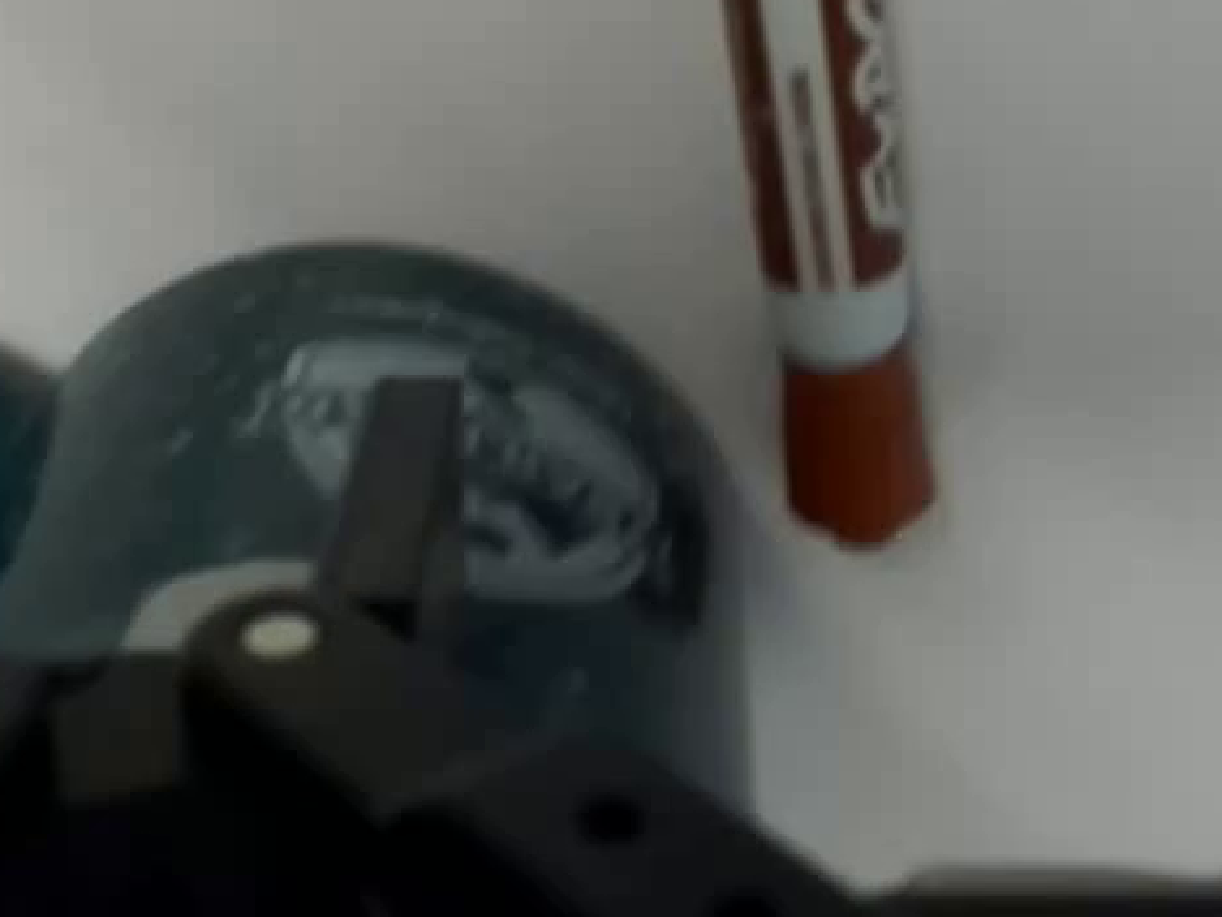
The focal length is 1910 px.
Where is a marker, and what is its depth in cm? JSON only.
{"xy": [801, 22], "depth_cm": 21.9}
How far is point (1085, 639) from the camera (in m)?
0.258
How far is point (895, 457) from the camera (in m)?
0.242
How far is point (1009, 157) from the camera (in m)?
0.227
